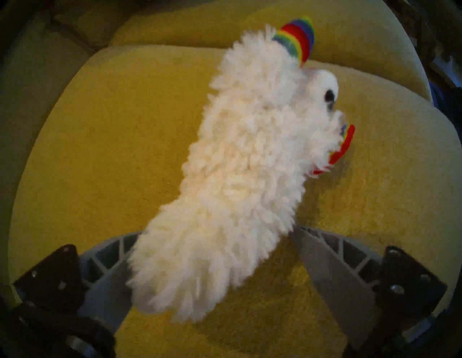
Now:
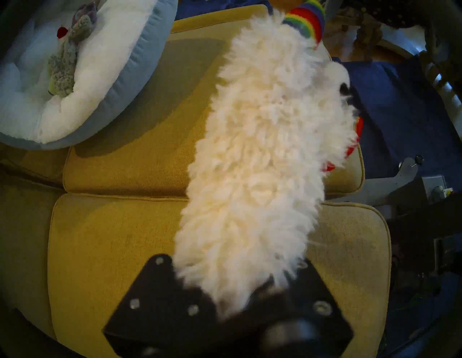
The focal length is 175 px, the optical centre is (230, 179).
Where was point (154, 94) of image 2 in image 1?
out of view
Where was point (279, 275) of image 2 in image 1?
moved
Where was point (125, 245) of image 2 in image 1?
[173, 65]
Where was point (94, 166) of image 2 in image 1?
[156, 21]
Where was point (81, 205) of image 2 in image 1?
[127, 46]
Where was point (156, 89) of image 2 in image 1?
out of view
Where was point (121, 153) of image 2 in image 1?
[192, 10]
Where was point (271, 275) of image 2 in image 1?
moved
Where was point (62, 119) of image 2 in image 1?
out of view
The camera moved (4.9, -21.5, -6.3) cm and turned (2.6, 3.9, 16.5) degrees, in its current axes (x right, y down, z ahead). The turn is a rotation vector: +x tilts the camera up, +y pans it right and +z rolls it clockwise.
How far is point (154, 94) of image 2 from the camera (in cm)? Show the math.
In image 1: out of view, so can't triangulate
Estimated depth ≈ 37.0 cm
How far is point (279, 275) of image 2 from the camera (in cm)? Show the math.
In image 1: it moved, so can't triangulate
Estimated depth ≈ 6.3 cm
